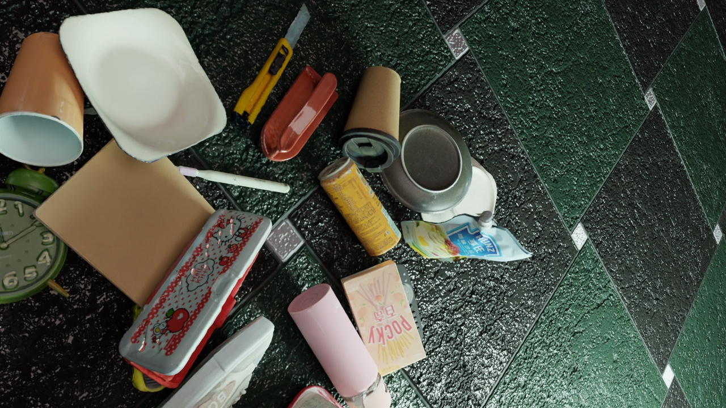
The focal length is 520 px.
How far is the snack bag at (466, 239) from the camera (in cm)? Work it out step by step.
Opposite edges: (401, 222), (532, 255)
Real size across the view ~ 20.2 cm
Apparent size = sqrt((532 - 401)**2 + (255 - 222)**2) = 135 px
Depth = focal length * real size / apparent size = 520 * 20.2 / 135 = 77.8 cm
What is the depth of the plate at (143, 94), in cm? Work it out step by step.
Opposite edges: (104, 12), (178, 152)
Real size across the view ~ 17.7 cm
Apparent size = sqrt((178 - 104)**2 + (152 - 12)**2) = 158 px
Depth = focal length * real size / apparent size = 520 * 17.7 / 158 = 58.3 cm
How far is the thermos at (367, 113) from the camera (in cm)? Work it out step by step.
Opposite edges: (372, 66), (371, 172)
Real size across the view ~ 15.9 cm
Apparent size = sqrt((372 - 371)**2 + (172 - 66)**2) = 106 px
Depth = focal length * real size / apparent size = 520 * 15.9 / 106 = 78.0 cm
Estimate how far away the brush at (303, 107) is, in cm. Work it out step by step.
Opposite edges: (330, 72), (268, 159)
Real size across the view ~ 14.4 cm
Apparent size = sqrt((330 - 268)**2 + (159 - 72)**2) = 107 px
Depth = focal length * real size / apparent size = 520 * 14.4 / 107 = 70.0 cm
